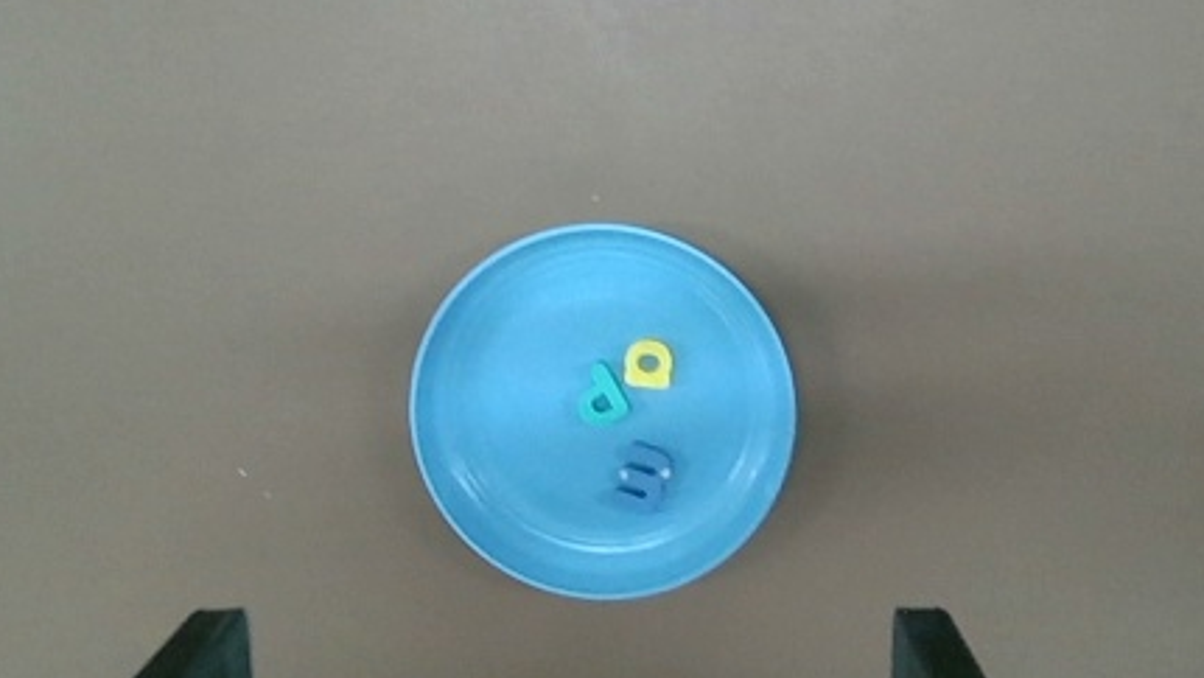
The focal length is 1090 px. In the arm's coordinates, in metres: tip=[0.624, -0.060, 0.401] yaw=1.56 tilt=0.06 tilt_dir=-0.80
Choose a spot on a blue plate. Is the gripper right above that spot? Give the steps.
Blue plate: pixel (595, 483)
Where the gripper would land: (659, 243)
Gap right in the image: about -0.037 m
Gap up in the image: about -0.130 m
Image right, in the arm's axes = (cos(yaw), sin(yaw)) = (cos(1.56), sin(1.56)) = (0.011, 1.000)
Image up, in the arm's axes = (-sin(yaw), cos(yaw)) = (-1.000, 0.011)
Move = gap right * image right + gap up * image up = -0.037 * (0.011, 1.000) + (-0.130) * (-1.000, 0.011) = (0.130, -0.038) m
Goal = tip + move = (0.624, -0.060) + (0.130, -0.038) = (0.754, -0.098) m
Length of the move = sqrt(0.130^2 + (-0.038)^2) = 0.135 m
Lined up (within 0.02 m)? 0.135 >= 0.02, so no
